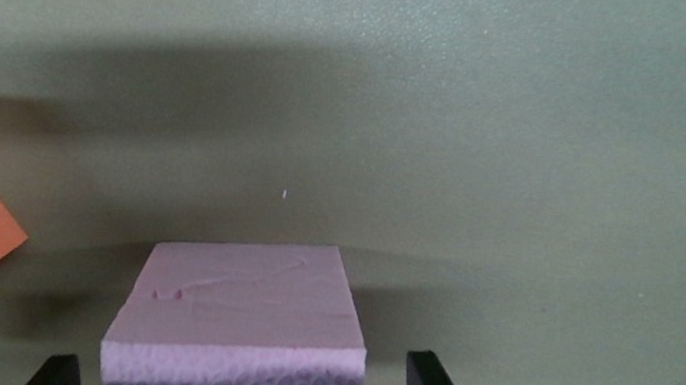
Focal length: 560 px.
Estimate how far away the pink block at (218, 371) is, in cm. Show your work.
Physical size ≈ 6.0 cm
Opposite edges: (102, 371), (364, 371)
Size in the image = 364 − 102 = 262 px
Distance = focal length × physical size / size in the image = 560 × 6.0 / 262 = 12.8 cm
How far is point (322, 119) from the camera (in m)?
0.177
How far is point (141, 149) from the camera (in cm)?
18.0
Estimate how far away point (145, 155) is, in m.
0.180
